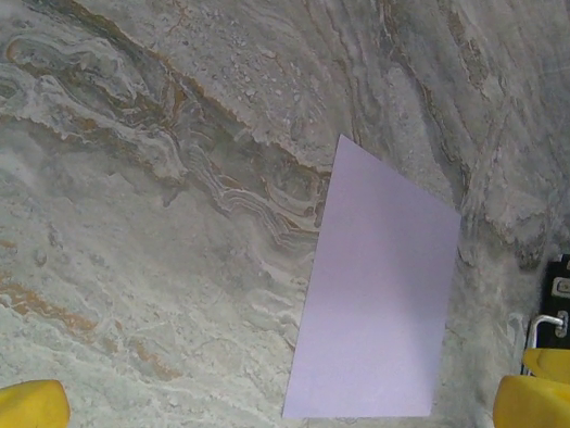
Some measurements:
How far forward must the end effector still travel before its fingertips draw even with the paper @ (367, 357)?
19.2 centimeters from the fingertips.
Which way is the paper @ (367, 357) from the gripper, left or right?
Right for the paper @ (367, 357).
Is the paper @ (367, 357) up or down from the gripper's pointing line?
You'd move down.
